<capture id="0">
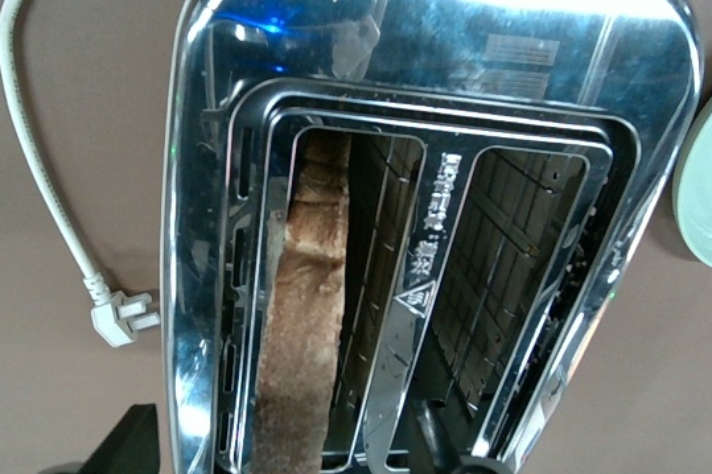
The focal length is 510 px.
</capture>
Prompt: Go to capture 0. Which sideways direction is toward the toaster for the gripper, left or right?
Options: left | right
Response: right

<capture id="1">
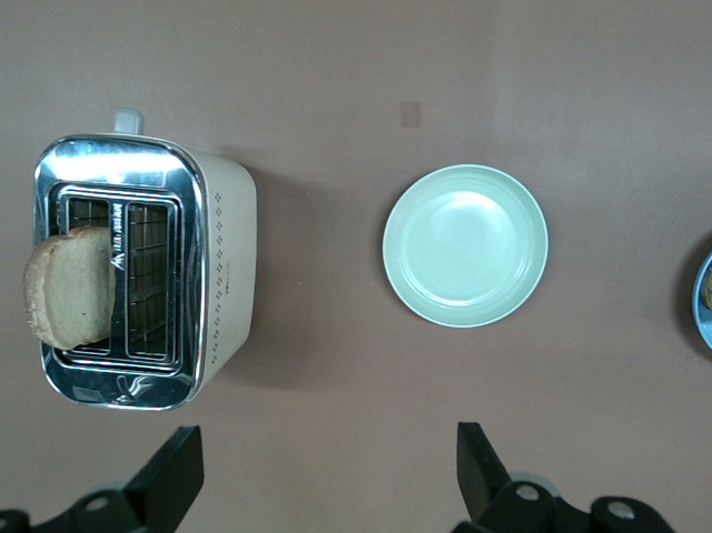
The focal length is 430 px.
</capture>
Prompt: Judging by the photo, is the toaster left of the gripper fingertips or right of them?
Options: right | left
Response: left

